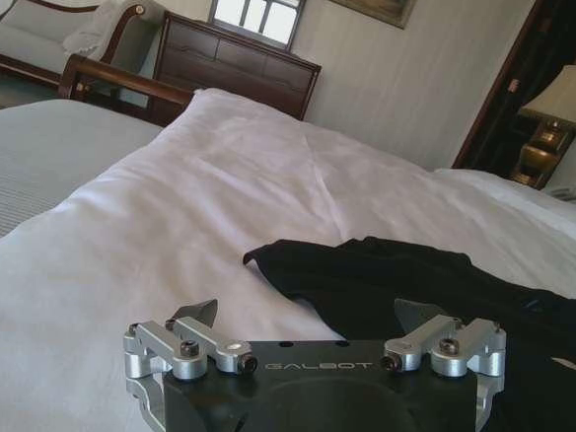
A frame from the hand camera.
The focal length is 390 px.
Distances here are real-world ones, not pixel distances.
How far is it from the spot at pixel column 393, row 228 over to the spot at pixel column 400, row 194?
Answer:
I'd say 26.1 cm.
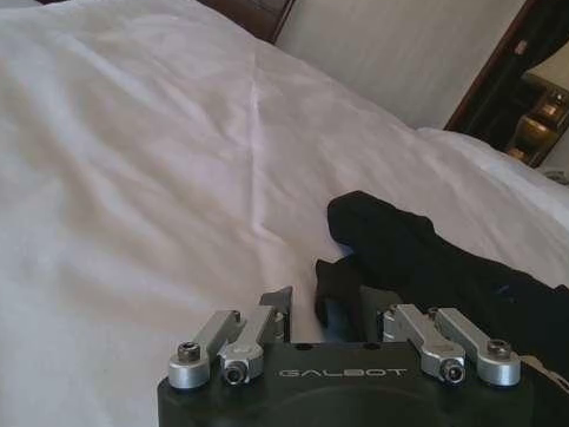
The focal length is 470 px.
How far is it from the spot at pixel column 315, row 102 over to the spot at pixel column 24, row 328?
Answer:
I'd say 72.2 cm.
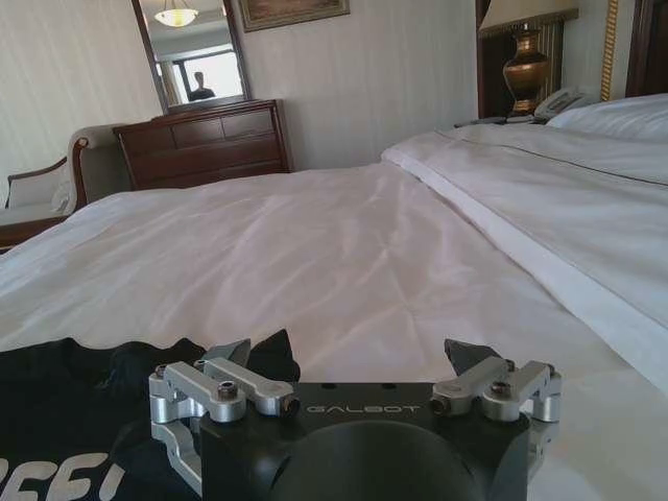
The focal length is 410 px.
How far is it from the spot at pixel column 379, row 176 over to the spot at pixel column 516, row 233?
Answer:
I'd say 66.0 cm.
